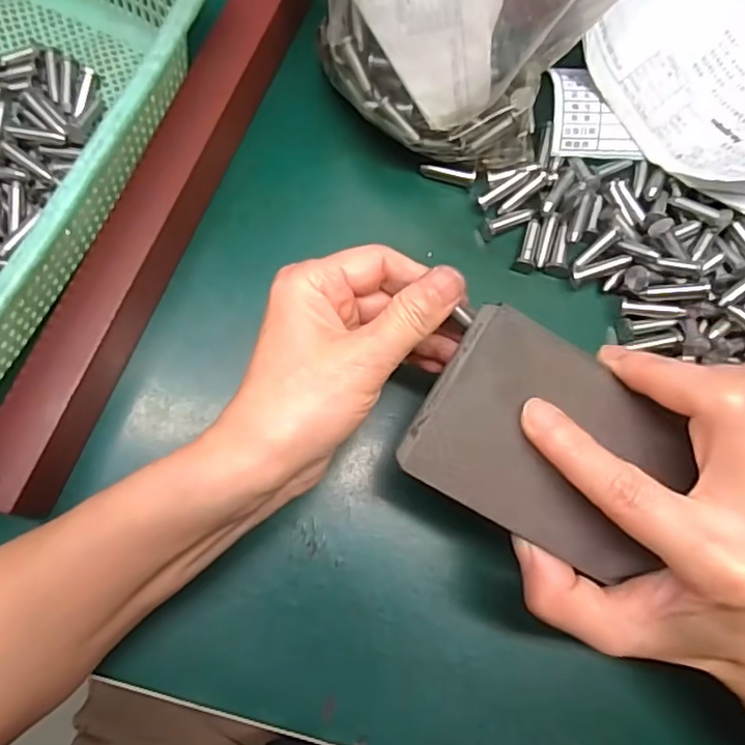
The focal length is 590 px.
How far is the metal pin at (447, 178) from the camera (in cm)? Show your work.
Endpoints: (419, 172), (475, 181)
Physical size ≈ 3.1 cm
Size in the image = √((475 - 419)² + (181 - 172)²) = 57 px
Depth = focal length × physical size / size in the image = 590 × 3.1 / 57 = 32.1 cm
